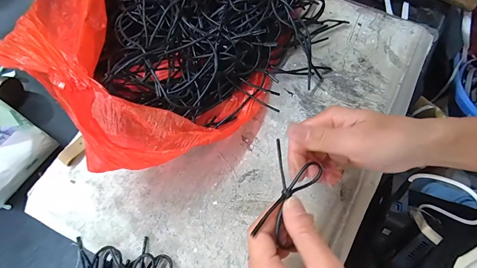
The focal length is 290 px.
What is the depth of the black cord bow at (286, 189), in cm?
23.1
